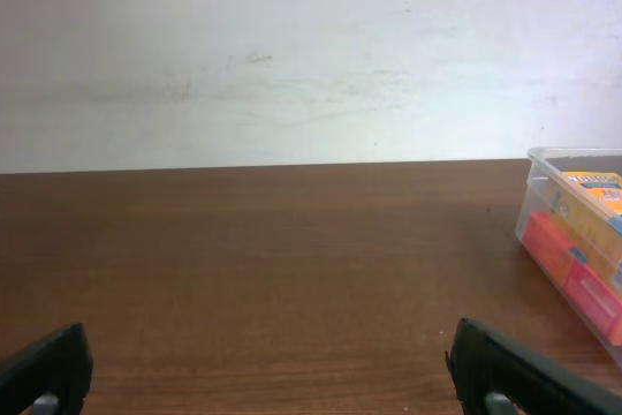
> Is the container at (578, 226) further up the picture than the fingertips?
yes
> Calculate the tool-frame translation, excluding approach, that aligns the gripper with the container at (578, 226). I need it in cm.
right: 26.8 cm / down: 8.5 cm
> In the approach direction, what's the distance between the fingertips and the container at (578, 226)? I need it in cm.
21.5 cm
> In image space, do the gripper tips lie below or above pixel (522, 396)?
above
